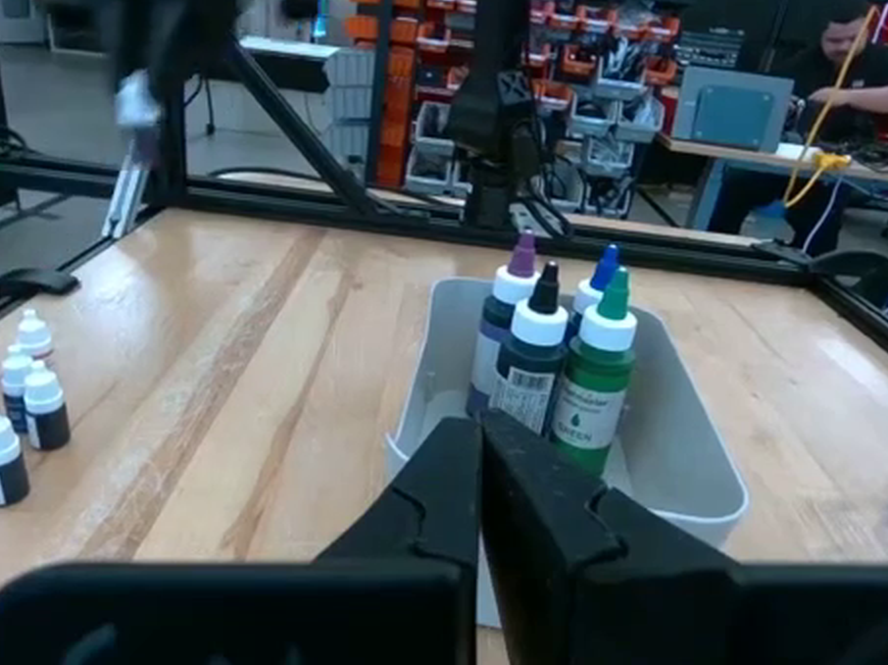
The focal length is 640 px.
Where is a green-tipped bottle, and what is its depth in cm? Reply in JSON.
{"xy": [592, 385], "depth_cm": 33.0}
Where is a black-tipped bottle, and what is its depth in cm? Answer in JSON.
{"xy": [532, 356], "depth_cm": 32.3}
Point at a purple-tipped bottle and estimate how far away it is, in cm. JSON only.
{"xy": [518, 273], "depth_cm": 35.7}
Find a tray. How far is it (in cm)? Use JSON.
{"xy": [671, 465], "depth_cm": 30.9}
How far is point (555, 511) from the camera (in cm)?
7.0
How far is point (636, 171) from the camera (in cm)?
225.8
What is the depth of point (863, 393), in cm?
49.4
